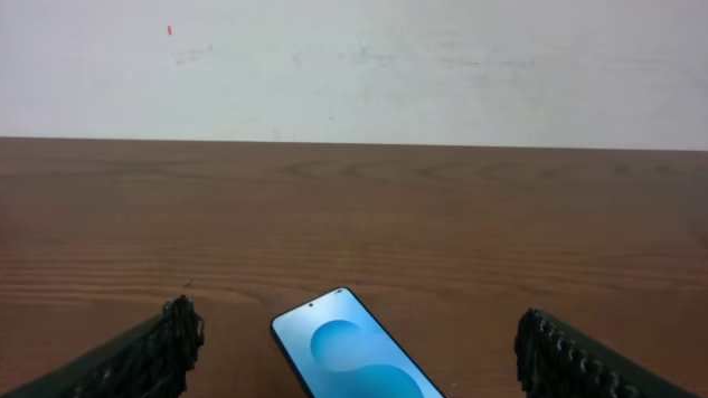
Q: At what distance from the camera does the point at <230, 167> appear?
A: approx. 527mm
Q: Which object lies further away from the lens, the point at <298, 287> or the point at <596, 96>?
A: the point at <596, 96>
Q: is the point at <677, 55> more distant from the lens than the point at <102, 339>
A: yes
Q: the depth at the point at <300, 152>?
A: approx. 579mm
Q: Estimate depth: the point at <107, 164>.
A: approx. 514mm
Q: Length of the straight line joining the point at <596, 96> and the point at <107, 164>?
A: approx. 786mm
